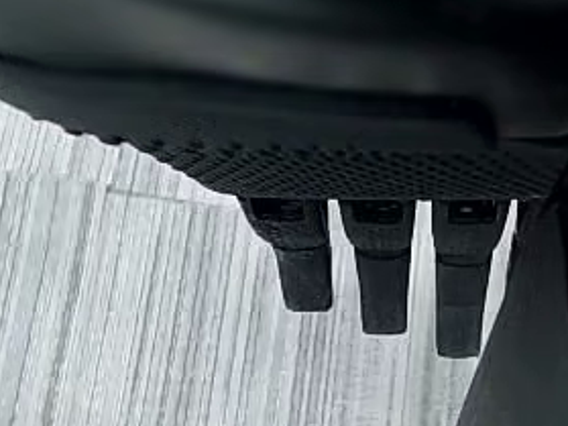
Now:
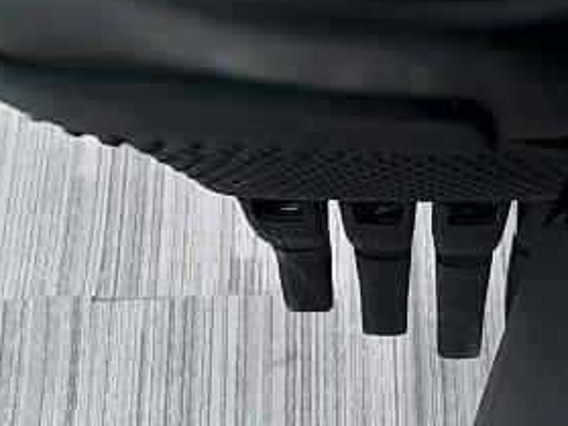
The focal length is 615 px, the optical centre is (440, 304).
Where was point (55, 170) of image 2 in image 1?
hidden
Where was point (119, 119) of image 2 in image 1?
on the gripper
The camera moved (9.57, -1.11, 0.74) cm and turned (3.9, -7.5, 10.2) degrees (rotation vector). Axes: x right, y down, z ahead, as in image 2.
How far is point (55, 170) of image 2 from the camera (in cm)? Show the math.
Match in image 1: hidden, so can't triangulate
Depth by eye ≈ 61.8 cm
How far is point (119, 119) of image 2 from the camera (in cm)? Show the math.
Match in image 1: it moves with the camera, so can't triangulate
Depth by eye ≈ 6.1 cm
